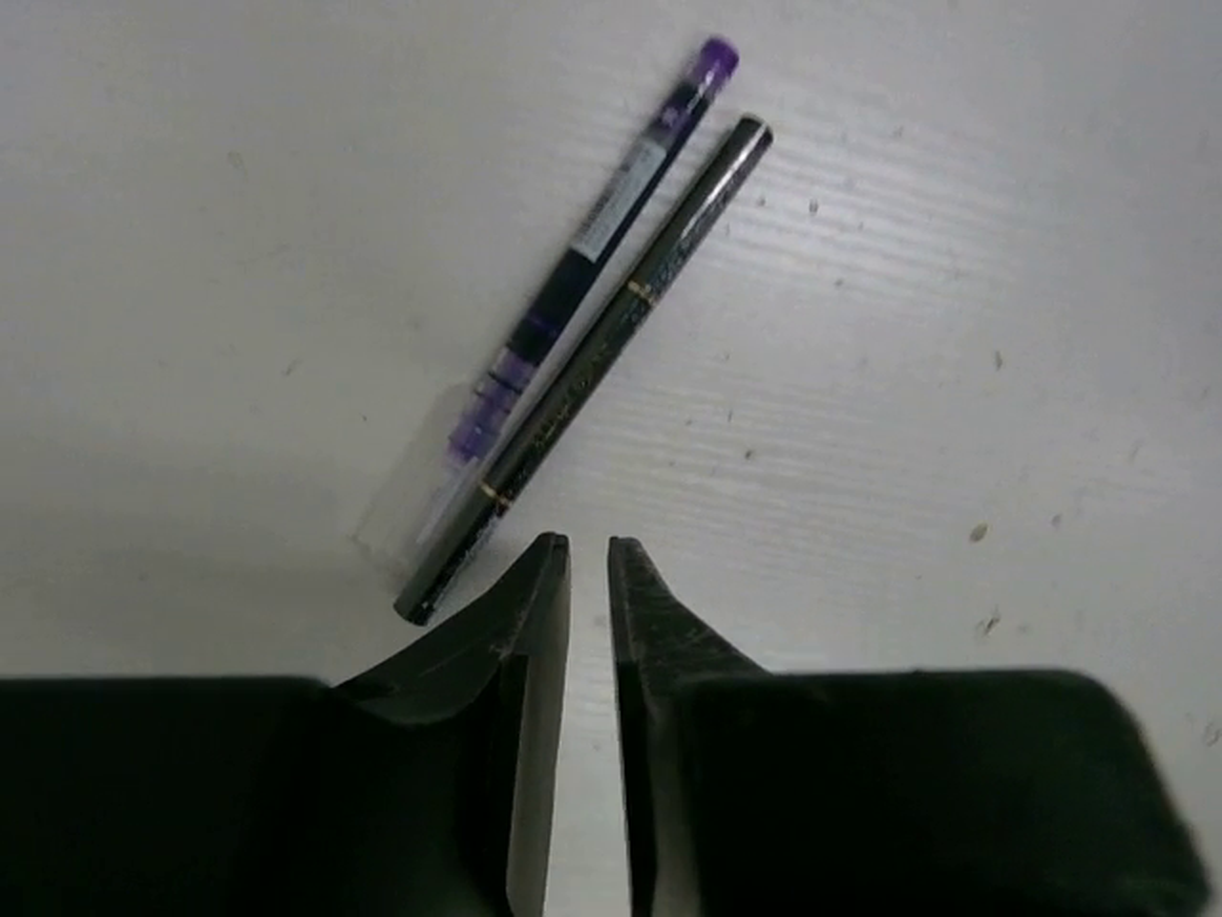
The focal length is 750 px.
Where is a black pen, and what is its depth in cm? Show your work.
Position in the image: (482, 507)
Edge pixels: (403, 616), (761, 121)
Size in pixels = sqrt((761 - 403)^2 + (616 - 121)^2) = 611 px
Real size ≈ 14.3 cm
Depth = focal length * real size / size in pixels = 750 * 14.3 / 611 = 17.6 cm
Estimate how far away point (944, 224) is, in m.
0.19
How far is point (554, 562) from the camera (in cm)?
12.9
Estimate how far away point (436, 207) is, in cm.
16.7
